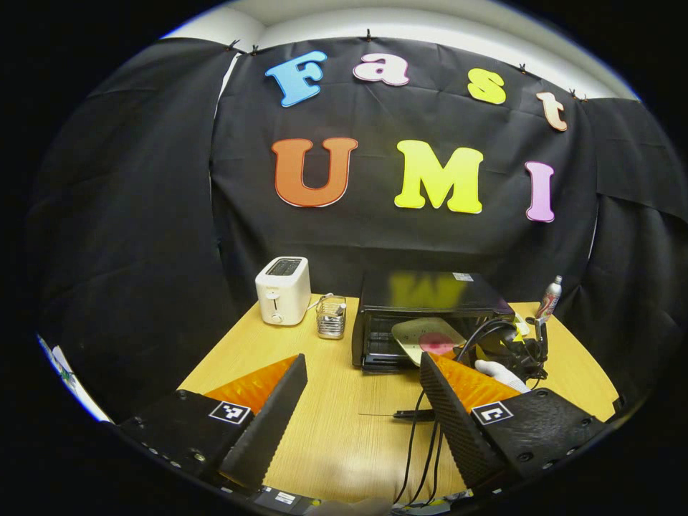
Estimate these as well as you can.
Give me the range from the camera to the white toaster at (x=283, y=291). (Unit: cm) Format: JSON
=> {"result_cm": 56}
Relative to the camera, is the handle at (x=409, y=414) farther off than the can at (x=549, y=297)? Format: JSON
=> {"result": false}
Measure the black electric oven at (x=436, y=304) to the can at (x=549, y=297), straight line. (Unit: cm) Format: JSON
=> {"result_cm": 49}
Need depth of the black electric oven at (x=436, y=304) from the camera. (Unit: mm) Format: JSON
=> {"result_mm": 392}
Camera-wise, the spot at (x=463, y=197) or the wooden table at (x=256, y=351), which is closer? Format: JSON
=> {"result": "wooden table at (x=256, y=351)"}
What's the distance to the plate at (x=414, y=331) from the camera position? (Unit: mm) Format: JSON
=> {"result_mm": 487}
